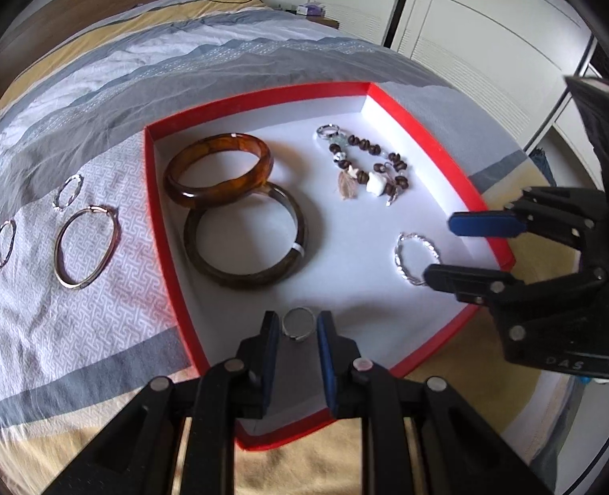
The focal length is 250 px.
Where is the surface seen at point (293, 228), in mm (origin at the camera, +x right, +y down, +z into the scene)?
(-7, -12, 153)

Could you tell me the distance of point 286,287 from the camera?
0.448 ft

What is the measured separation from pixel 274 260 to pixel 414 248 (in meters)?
0.098

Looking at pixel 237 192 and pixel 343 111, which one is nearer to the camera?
pixel 237 192

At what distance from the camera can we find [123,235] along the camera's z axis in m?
0.134

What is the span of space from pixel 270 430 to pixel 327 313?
6.9cm

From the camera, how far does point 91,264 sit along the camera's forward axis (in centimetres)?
12.0

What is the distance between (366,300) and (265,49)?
0.407m

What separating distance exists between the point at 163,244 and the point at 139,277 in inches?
1.62

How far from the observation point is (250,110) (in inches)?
6.70

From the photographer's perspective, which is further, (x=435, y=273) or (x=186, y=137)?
(x=186, y=137)

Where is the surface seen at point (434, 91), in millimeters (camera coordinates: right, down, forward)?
(229, -275, 321)

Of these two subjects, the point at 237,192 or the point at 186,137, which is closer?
the point at 237,192

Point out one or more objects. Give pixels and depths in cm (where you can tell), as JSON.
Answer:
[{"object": "thin oval bangle", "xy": [87, 247]}, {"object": "small silver ring", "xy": [297, 323]}, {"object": "beaded bracelet", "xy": [365, 165]}, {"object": "amber bangle", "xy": [217, 167]}, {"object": "red box", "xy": [157, 208], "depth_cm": 11.4}, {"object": "dark bangle", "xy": [245, 241]}]

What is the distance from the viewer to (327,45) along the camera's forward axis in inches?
14.56

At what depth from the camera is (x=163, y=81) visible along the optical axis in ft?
0.765

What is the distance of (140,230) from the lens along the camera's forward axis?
0.450 ft

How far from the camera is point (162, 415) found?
4.9 centimetres
